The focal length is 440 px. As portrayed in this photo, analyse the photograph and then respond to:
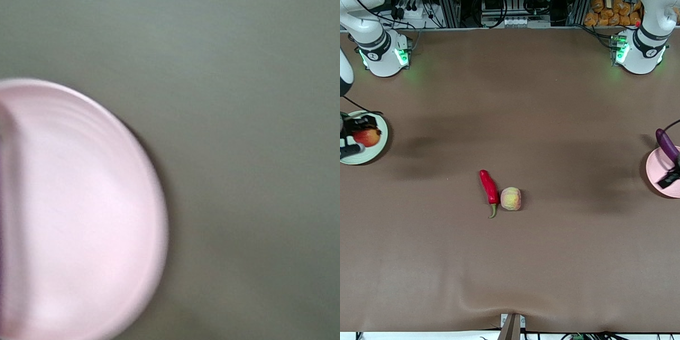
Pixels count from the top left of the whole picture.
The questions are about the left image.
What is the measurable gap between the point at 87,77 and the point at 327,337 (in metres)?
0.250

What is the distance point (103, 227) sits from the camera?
1.036ft

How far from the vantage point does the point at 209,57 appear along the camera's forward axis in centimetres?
29.8

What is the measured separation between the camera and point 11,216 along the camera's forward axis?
0.331m

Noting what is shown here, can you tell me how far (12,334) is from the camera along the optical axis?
1.051ft

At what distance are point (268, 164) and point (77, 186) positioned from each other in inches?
5.38

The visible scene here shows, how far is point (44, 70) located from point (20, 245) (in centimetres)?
13.3

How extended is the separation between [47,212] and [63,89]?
0.309ft

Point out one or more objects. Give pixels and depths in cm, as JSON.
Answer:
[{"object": "pink plate", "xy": [78, 217], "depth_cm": 32.0}]

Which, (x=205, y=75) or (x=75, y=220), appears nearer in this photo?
(x=205, y=75)

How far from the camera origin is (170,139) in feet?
1.009

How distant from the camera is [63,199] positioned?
32.1cm

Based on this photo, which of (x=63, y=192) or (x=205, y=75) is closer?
(x=205, y=75)

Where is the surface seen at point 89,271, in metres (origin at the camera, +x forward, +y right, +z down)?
(0.321, -0.061, 0.076)

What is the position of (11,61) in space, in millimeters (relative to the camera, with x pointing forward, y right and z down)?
(327, -117, -80)

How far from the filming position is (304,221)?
29.4 cm

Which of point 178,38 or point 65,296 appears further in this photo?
point 65,296

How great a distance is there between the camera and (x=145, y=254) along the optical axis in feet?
0.988
